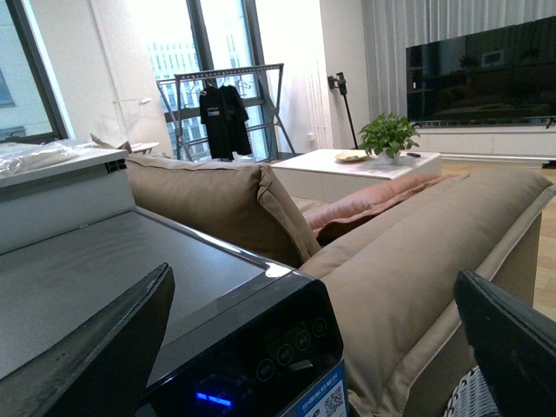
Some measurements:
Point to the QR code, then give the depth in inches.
(x=334, y=400), 14.3 inches
